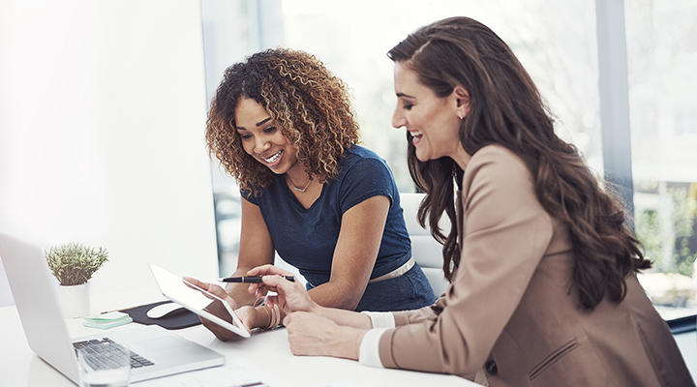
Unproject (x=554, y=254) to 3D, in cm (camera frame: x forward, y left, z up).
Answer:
(104, -35, -10)

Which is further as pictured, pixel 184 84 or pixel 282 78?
pixel 184 84

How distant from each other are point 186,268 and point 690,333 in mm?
2720

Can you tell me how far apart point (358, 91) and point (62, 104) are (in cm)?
159

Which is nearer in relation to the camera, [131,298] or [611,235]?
[611,235]

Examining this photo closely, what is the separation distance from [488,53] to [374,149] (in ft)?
8.03

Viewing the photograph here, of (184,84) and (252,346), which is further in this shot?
(184,84)

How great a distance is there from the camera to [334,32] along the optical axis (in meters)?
3.61

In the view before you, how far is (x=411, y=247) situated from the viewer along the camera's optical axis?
6.29ft

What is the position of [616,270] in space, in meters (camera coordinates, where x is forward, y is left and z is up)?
(1.04, -0.45, -0.13)

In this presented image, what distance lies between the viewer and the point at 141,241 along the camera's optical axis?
3.54m

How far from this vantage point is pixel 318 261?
181 centimetres

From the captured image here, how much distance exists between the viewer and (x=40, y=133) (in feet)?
10.4

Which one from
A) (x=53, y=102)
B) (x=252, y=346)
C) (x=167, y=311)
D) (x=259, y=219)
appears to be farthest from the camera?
(x=53, y=102)

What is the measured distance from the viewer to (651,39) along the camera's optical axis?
2.54 meters

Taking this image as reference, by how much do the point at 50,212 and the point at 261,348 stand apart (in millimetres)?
2441

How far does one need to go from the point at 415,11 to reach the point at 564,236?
7.82 ft

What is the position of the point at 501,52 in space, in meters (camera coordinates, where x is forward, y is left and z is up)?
(1.13, -0.28, 0.26)

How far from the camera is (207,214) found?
12.7 ft

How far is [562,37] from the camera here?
9.00 feet

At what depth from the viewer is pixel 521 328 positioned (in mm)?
1062

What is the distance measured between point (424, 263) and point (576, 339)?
0.91m

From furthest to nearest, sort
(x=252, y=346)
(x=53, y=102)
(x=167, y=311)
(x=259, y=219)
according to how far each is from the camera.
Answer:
(x=53, y=102) → (x=259, y=219) → (x=167, y=311) → (x=252, y=346)
